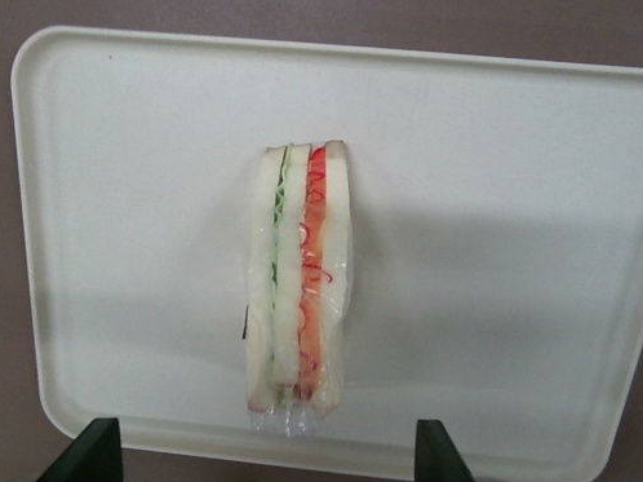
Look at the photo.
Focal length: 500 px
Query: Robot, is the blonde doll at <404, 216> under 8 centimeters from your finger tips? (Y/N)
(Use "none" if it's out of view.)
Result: none
